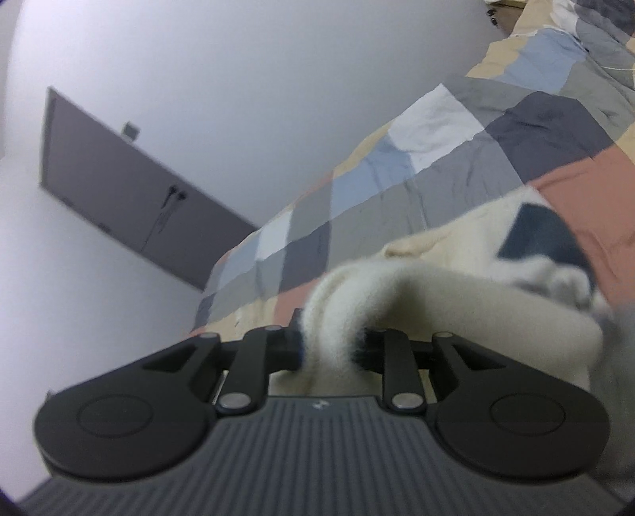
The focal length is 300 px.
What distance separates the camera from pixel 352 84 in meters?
1.058

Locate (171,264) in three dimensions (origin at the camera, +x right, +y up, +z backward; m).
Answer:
(-1.163, -0.112, -2.072)

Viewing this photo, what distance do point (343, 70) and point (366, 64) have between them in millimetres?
93

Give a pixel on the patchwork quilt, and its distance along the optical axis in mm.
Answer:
(456, 158), 474 mm

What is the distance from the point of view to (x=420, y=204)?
19.62 inches

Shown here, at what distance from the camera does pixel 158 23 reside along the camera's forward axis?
82.7 cm

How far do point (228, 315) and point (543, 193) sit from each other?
891 millimetres

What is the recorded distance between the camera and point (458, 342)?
8.5cm

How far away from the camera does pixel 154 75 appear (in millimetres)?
1020

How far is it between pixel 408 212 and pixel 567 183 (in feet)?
0.957

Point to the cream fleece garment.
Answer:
[456, 301]

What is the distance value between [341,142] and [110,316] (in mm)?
1962

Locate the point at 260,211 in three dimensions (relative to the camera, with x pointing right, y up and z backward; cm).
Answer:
(-34.3, 21.7, -161.9)

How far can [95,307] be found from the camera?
1657 mm

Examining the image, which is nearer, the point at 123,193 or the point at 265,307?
the point at 265,307

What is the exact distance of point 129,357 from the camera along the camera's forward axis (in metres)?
1.723

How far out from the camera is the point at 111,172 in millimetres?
1443

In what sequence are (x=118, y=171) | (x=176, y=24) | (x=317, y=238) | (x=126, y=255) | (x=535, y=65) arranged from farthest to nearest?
(x=126, y=255), (x=118, y=171), (x=176, y=24), (x=317, y=238), (x=535, y=65)

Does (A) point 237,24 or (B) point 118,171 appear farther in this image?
(B) point 118,171
